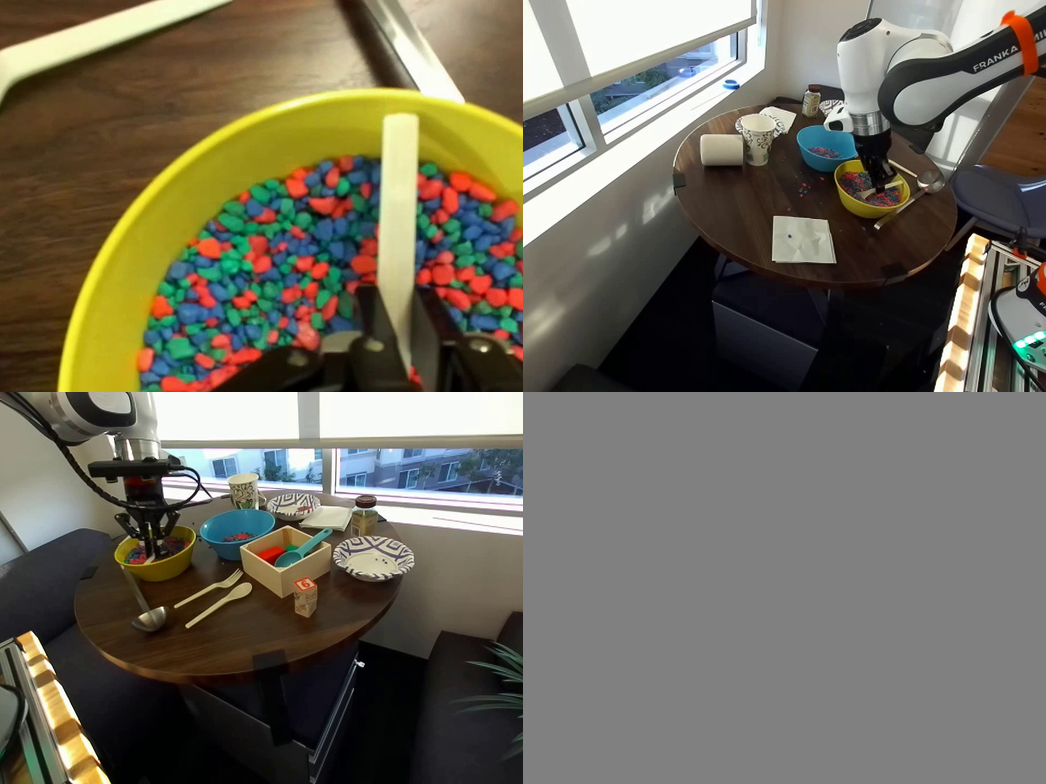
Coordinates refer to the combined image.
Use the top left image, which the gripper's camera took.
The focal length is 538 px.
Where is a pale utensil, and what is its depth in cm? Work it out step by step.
Location: (398, 205)
Edges: (378, 241), (415, 242)
Span in the image = sqrt((415 - 378)^2 + (242 - 241)^2) = 37 px
Real span: about 1.1 cm
Distance = focal length * real span / span in the image = 538 * 1.1 / 37 = 16.0 cm
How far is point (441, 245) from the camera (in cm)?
18.0
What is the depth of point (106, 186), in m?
0.21
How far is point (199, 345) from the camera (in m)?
0.17
